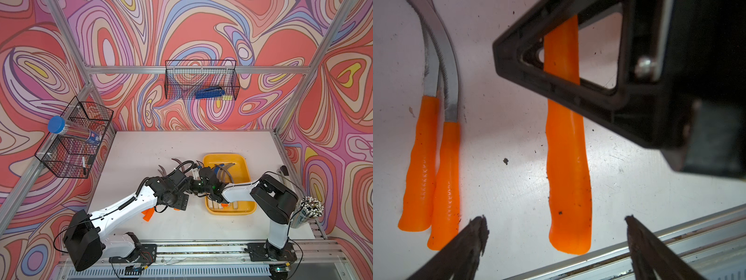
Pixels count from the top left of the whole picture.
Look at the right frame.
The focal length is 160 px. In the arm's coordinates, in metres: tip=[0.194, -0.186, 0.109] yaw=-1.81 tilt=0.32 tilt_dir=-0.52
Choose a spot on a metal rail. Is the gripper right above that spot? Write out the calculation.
Metal rail: at (691, 230)
Where the gripper would land: (552, 220)
Offset right in the image ≈ 0.210 m
Offset up in the image ≈ -0.095 m
Image right, in the arm's axes = (cos(yaw), sin(yaw)) = (cos(-1.81), sin(-1.81)) = (-0.237, -0.972)
Image up, in the arm's axes = (-sin(yaw), cos(yaw)) = (0.972, -0.237)
Move = offset right × image right + offset up × image up = 0.210 × (-0.237, -0.972) + (-0.095) × (0.972, -0.237) = (-0.142, -0.182) m
Goal = tip + move = (0.194, -0.186) + (-0.142, -0.182) = (0.052, -0.368) m
Distance to move = √((-0.142)² + (-0.182)²) = 0.231 m
Lined up (within 0.02 m)? 0.231 ≥ 0.02, so no
